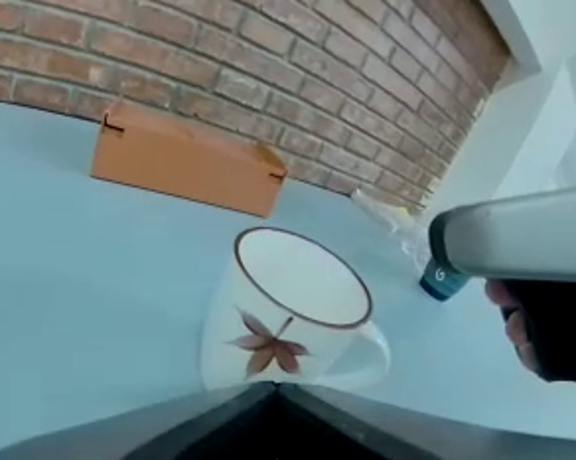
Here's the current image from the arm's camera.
Query: What margin of depth does point (320,123) have over point (156,332) (cm)?
Result: ~49.2 centimeters.
Query: Which one's further back, the box at (186,158) or point (251,204)?
Result: Point (251,204).
Query: Point (30,62) and point (109,291): which of them is farther from the lens?
Result: Point (30,62).
Query: 10 centimeters: is point (271,273) farther than that from the camera?
Result: Yes.
Query: Any idea how far point (198,312) is from the box at (186,158) (cm)?
Result: ~19.9 centimeters.
Query: the depth at point (198,312) (cm)?
Result: ~21.2 centimeters.
Query: Distance, point (30,62) to point (109,291) (cm)?
Result: ~47.1 centimeters.
